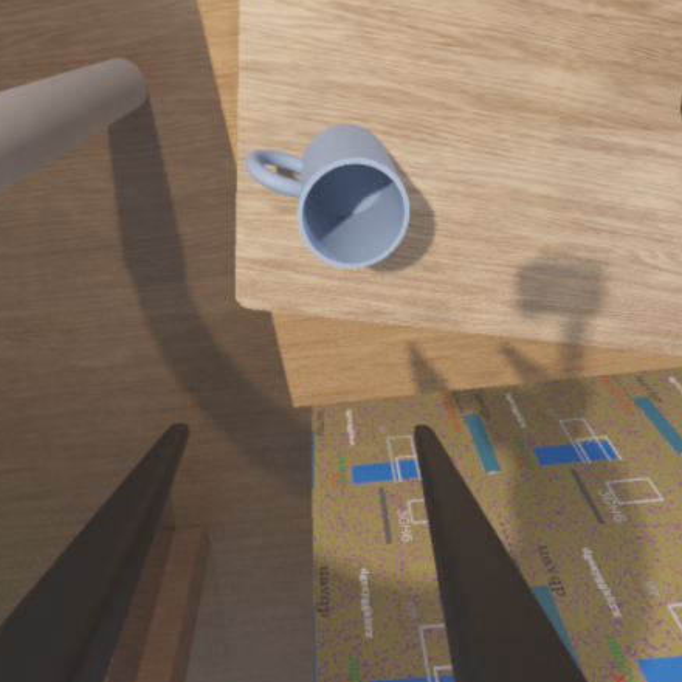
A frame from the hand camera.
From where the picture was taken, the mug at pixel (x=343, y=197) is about 34.2 centimetres away.
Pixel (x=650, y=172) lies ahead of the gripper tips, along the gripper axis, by 28.3 centimetres.
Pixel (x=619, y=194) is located 36.9 centimetres from the end effector's fingertips.
